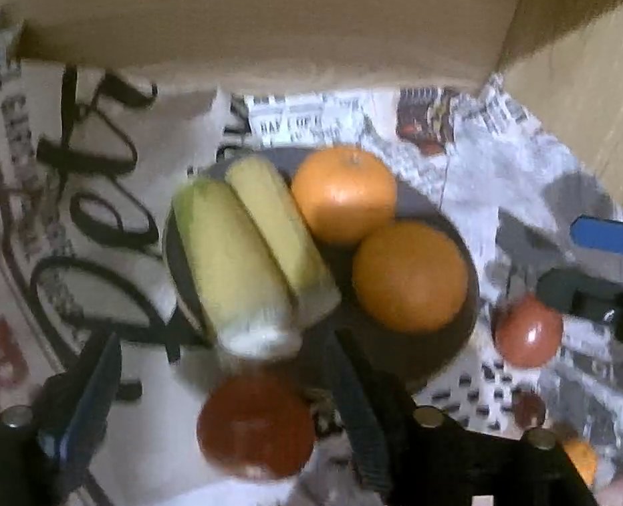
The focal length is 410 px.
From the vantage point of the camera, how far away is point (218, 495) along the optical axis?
15.3 centimetres

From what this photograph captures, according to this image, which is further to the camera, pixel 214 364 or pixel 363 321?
pixel 363 321

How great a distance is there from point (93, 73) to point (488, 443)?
0.220 meters

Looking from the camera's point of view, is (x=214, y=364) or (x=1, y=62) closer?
(x=1, y=62)

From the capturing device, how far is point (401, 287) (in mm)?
197

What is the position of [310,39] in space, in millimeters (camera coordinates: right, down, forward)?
(6, -179, 315)

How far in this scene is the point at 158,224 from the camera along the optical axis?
25.1 centimetres

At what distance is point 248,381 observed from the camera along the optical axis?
0.516 feet

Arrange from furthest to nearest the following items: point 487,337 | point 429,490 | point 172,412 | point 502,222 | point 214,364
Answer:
point 502,222 > point 487,337 > point 214,364 > point 172,412 > point 429,490

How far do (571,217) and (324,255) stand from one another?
313mm

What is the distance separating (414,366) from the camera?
20.1 centimetres

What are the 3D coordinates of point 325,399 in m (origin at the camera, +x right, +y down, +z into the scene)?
(0.009, 0.073, 0.198)

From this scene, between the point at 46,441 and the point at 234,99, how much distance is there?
28.4 cm

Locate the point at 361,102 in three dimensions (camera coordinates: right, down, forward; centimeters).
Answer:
(5.3, -14.4, 38.0)

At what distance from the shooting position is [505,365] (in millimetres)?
235

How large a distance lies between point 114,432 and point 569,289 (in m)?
0.210

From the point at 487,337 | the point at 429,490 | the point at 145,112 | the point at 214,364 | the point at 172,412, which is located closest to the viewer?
the point at 429,490

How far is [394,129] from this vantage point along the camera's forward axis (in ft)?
1.329

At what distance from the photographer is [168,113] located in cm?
24.0

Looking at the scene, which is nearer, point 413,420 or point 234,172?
point 413,420

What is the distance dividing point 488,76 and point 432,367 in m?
0.403

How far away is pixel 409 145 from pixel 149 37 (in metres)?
0.257

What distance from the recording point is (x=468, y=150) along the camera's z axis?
0.418m
